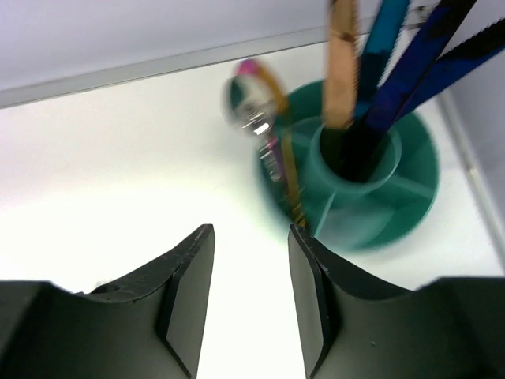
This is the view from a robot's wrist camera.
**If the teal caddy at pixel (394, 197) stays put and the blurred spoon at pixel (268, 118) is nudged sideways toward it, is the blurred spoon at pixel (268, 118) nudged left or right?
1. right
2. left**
1. right

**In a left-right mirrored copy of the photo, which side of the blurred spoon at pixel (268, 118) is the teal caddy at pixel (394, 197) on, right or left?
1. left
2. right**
1. left

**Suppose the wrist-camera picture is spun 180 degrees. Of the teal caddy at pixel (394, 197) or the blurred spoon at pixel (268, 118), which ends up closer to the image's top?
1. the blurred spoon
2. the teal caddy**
2. the teal caddy

